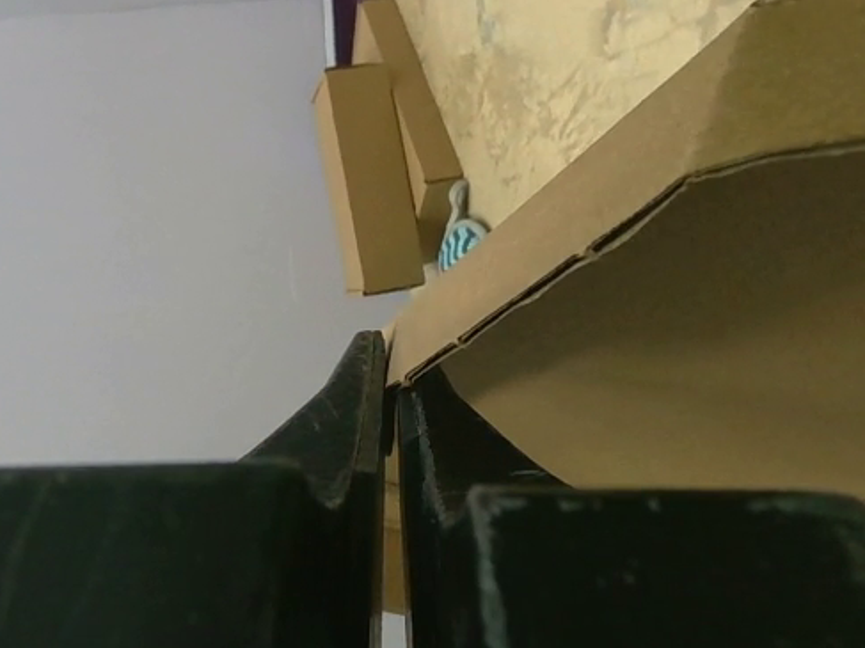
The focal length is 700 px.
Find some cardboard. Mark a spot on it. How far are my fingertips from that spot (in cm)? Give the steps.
Where the fingertips would meet: at (393, 350), depth ≈ 14.9 cm
Cardboard: at (359, 135), depth ≈ 54.8 cm
Forward = object depth - fingertip depth = 54.8 - 14.9 = 39.9 cm
Right of the fingertips ≈ -3.0 cm
Down from the fingertips ≈ -12.0 cm
Distance = √(forward² + right² + down²) = √(39.9² + (-3.0)² + (-12.0)²) = 41.8 cm
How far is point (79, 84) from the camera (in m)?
0.77
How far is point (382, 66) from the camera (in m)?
0.56
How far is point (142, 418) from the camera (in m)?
0.70
